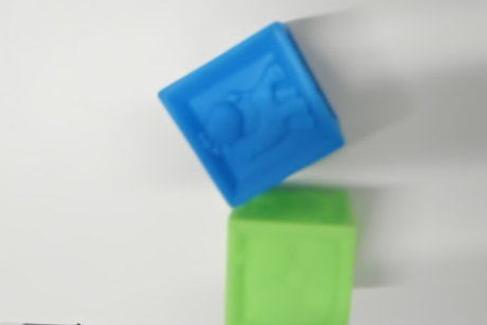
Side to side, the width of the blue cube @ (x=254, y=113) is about two inches.
